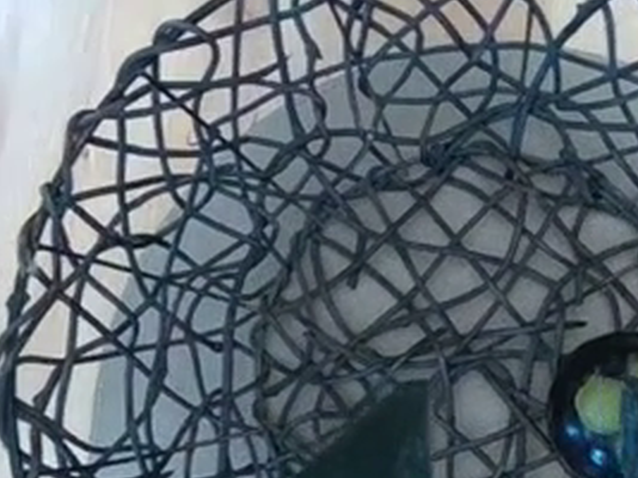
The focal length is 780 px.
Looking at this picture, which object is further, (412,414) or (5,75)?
(5,75)

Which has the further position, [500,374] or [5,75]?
[5,75]

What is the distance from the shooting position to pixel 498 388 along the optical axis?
0.338 m

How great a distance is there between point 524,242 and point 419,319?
61 mm

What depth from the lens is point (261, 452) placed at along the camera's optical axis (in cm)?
36.9

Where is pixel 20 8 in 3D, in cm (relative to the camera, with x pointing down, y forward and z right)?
(-12.6, 46.4, -16.1)

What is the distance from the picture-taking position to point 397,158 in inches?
14.79

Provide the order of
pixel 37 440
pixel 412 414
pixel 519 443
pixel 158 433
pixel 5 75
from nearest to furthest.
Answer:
pixel 412 414 → pixel 37 440 → pixel 519 443 → pixel 158 433 → pixel 5 75

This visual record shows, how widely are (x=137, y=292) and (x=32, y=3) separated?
190mm

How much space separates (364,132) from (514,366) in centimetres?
12.8

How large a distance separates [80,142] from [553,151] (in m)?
0.200

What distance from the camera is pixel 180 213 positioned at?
14.66 inches

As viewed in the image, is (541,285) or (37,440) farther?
(541,285)

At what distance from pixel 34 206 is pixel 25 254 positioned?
0.149 meters

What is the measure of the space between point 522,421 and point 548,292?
59mm

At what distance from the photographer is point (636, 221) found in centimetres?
33.4

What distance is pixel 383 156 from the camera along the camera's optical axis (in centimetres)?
37.5

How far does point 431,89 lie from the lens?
1.187ft

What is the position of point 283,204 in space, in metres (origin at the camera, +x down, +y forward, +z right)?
(-0.016, 0.374, -0.015)

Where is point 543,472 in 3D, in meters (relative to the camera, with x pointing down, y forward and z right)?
(0.104, 0.329, 0.100)

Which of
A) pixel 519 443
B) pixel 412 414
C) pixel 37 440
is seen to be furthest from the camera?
pixel 519 443

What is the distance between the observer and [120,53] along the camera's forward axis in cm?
43.9

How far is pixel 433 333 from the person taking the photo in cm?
35.3
